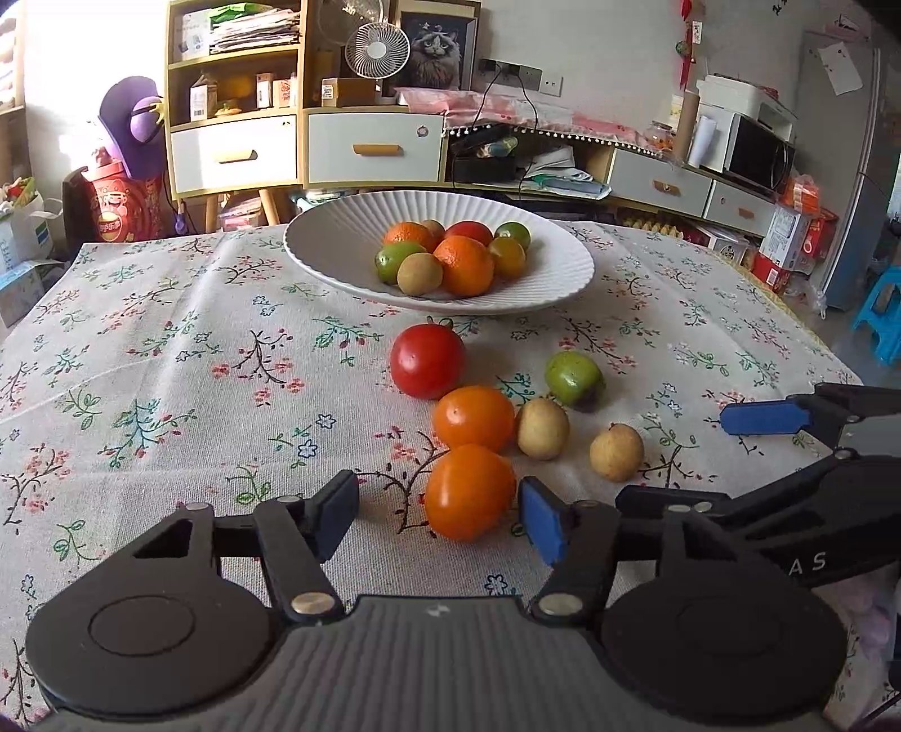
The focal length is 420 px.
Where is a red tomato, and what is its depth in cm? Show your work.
Position in the image: (427, 359)
Edge pixels: (389, 361), (464, 361)
Span in the image = 464 - 389 = 75 px
Actual span ≈ 3.5 cm
Depth = focal length × actual span / span in the image = 420 × 3.5 / 75 = 19.6 cm
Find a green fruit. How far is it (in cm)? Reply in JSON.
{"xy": [574, 377], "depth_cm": 19.4}
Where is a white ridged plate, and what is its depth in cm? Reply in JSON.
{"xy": [333, 242], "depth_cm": 27.3}
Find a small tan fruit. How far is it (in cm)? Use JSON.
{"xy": [618, 451], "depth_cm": 16.1}
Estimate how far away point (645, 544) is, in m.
0.085
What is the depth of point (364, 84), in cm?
88.7
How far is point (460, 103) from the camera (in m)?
0.939
